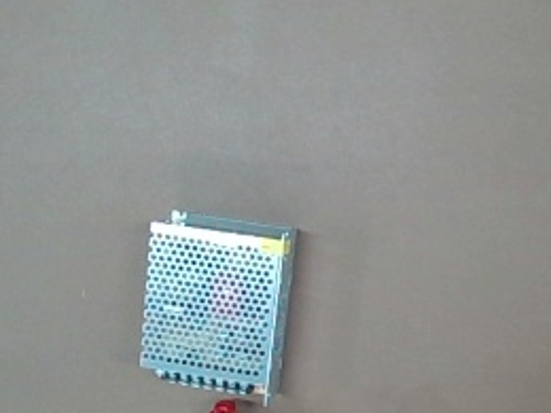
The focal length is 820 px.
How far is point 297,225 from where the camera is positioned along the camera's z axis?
0.63 metres

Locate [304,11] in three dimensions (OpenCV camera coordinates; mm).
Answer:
(23, -140, 619)

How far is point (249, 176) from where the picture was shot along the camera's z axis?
63.6cm

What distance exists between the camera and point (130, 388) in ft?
2.21

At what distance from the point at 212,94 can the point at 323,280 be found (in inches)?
6.33

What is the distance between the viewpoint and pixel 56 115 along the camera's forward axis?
675 mm

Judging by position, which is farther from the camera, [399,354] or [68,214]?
[68,214]

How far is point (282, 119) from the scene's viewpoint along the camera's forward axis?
627 millimetres

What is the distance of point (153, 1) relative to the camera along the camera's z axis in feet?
2.13

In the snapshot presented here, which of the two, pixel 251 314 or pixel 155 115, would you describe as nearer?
pixel 251 314

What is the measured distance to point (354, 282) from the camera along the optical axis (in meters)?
0.62

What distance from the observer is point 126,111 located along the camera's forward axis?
66.0cm

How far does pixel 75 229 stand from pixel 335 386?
23.7 cm

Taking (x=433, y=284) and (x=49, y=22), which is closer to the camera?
(x=433, y=284)

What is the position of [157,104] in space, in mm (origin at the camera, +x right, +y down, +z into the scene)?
(-85, -74, 653)

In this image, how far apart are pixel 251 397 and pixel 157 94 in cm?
24.1

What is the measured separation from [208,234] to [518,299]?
0.23 meters

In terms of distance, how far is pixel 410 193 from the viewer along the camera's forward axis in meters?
0.60

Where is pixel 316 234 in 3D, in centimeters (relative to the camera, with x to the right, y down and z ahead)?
(3.2, 2.1, 62.4)

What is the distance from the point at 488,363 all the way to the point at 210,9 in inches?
13.08

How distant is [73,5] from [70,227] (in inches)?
6.56
